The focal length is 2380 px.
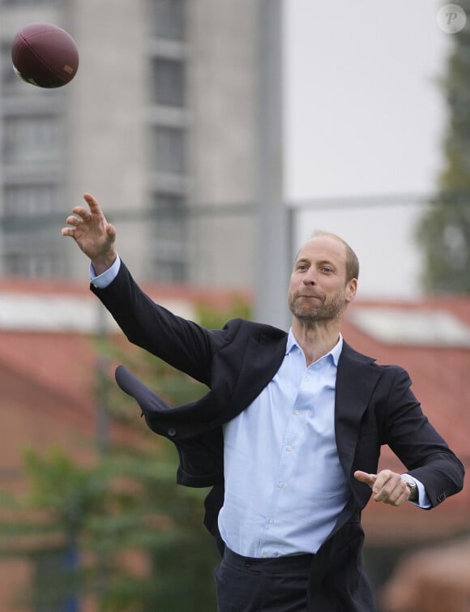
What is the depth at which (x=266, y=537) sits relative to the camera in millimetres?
7817

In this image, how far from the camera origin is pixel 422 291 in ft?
57.2

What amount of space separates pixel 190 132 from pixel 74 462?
32.9 m

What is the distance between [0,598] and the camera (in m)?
19.8

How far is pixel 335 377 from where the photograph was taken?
26.5 ft

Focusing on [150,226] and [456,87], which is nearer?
[150,226]

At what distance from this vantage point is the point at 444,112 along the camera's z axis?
4020 cm

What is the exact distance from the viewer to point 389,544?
17.5 metres

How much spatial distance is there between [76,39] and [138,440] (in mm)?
32855

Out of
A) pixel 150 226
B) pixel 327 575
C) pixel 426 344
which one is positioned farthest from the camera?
pixel 150 226

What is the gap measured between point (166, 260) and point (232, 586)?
49.9 feet

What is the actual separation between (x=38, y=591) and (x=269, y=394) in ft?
39.0

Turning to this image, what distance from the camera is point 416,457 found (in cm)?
787

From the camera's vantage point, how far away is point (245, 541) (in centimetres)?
790

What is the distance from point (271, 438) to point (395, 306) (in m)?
9.61

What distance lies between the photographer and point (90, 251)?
7616 mm

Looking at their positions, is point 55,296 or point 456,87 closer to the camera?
point 55,296

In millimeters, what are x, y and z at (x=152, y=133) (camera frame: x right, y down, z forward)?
(-1773, -3722, 51423)

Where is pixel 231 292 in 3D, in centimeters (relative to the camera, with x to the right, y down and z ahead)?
(-3, -11, 1974)

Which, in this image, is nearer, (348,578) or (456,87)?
(348,578)

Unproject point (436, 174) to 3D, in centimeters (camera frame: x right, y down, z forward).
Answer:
(330, -215, 3908)

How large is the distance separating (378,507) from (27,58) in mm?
8651

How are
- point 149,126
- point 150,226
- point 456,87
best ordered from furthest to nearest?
1. point 149,126
2. point 456,87
3. point 150,226
